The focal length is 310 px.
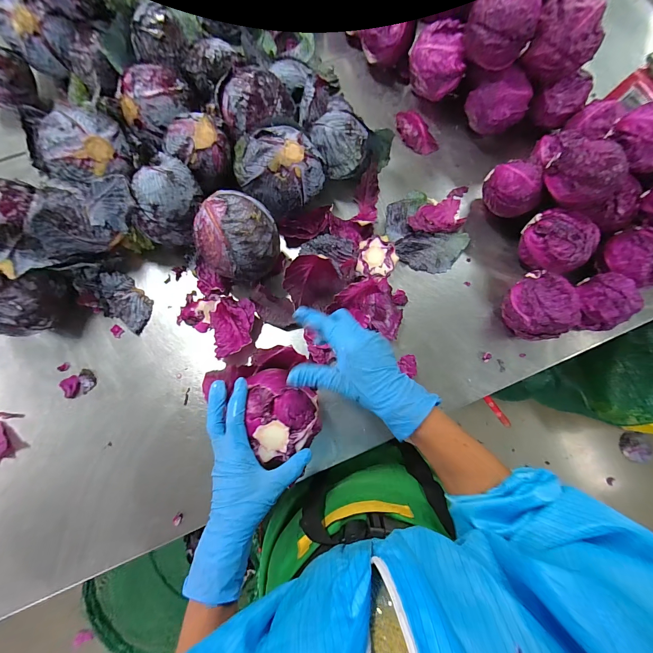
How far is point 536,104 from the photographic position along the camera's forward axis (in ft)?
1.871

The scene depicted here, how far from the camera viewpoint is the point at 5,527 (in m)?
0.435

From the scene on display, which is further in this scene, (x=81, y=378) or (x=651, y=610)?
(x=81, y=378)

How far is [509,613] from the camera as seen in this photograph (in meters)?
0.178

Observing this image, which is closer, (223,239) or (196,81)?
(223,239)

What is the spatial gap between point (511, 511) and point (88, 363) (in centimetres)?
60.4

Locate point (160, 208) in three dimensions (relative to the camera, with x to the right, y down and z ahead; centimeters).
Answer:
(-24.7, -17.5, 46.0)

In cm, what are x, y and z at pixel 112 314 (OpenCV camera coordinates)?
(-35.1, -2.0, 50.9)

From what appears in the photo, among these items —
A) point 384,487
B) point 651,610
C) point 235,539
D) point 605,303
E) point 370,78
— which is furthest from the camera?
point 370,78

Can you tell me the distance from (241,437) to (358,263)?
1.101 feet

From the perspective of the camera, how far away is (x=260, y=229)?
439mm

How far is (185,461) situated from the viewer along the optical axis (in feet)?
1.524

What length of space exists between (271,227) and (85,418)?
0.405 meters

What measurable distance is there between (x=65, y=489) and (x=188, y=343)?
0.853ft

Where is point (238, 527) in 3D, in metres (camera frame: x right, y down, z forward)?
(-0.089, 0.204, 0.314)

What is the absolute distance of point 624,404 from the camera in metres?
0.908

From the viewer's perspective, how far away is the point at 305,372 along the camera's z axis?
0.349 meters

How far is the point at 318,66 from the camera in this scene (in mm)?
611

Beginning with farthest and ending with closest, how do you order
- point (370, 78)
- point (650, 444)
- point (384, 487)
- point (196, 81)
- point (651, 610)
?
point (650, 444), point (370, 78), point (196, 81), point (384, 487), point (651, 610)

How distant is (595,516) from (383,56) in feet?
2.565

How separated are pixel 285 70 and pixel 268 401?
60.7cm

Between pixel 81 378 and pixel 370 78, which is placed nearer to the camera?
pixel 81 378

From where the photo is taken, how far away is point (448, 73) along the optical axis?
558mm
